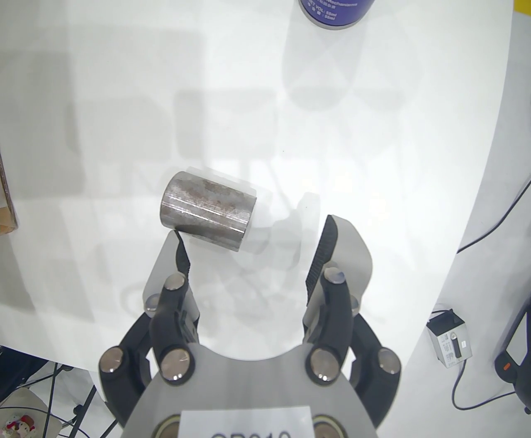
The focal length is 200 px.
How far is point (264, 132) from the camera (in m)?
0.13
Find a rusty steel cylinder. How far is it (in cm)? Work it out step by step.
Position in the image: (207, 212)
Edge pixels: (163, 194), (247, 224)
Size in pixels = sqrt((247 - 163)^2 + (224 - 194)^2) = 89 px
Physical size: about 5.2 cm
Depth = focal length * physical size / size in pixels = 200 * 5.2 / 89 = 11.7 cm
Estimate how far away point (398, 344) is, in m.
0.17
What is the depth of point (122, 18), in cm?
11.4
